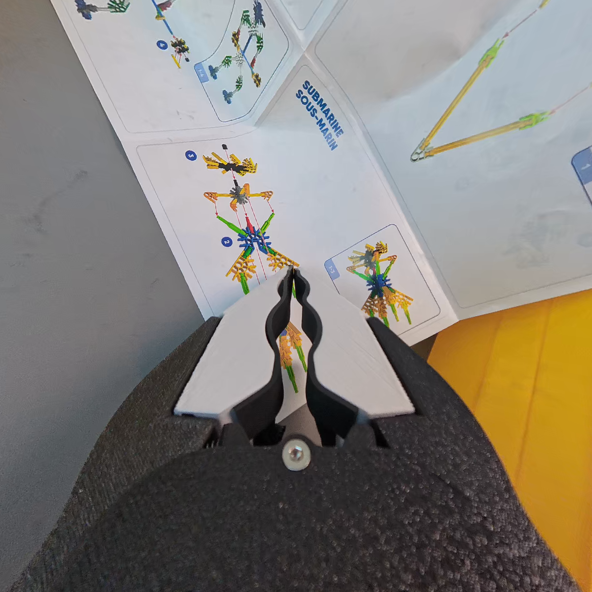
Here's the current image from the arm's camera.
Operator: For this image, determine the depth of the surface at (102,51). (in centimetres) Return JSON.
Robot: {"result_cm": 15.5}
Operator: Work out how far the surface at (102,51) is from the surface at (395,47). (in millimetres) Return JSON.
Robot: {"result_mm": 175}
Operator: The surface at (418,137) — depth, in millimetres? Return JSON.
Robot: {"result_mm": 137}
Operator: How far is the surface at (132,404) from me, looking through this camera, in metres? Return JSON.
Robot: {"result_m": 0.065}
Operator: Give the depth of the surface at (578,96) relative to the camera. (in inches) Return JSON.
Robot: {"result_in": 4.0}
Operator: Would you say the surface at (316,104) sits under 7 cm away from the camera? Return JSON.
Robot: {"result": false}
